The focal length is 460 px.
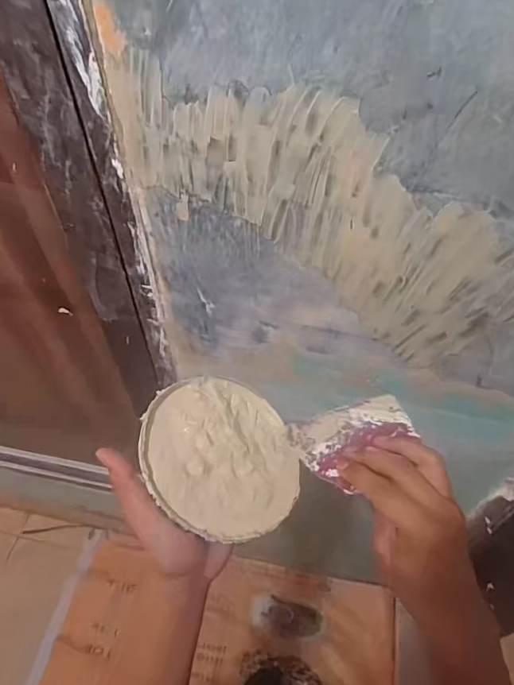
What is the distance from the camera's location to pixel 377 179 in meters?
0.432

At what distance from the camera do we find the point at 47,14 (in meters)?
0.389

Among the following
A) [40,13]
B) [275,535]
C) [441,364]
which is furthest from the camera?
[275,535]

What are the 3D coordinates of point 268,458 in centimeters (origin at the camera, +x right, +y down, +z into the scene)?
(1.1, 10.9, 42.9)

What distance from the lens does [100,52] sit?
0.397 m

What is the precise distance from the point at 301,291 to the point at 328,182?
0.150 meters

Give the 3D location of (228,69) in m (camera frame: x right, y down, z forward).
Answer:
(-0.024, -0.229, 0.386)

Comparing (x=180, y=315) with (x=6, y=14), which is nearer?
(x=6, y=14)

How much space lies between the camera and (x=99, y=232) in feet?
1.858

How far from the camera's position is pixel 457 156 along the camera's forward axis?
401 millimetres

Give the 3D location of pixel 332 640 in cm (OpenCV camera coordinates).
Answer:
(21.6, 84.6, 130.7)

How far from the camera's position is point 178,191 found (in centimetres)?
48.8

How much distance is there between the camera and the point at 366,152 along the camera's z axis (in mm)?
416

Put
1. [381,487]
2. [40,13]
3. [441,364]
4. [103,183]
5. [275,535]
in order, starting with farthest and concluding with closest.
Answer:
[275,535]
[441,364]
[103,183]
[40,13]
[381,487]

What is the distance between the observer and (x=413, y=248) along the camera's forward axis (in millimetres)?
478

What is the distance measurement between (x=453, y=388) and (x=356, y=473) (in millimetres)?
328

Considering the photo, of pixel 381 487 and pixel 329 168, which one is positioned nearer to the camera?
pixel 381 487

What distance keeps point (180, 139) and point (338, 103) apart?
0.502 ft

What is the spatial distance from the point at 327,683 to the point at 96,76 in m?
1.475

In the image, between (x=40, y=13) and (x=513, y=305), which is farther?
(x=513, y=305)

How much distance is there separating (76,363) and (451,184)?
111.8 cm

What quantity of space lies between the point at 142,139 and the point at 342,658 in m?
1.399

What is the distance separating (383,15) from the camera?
1.105 feet
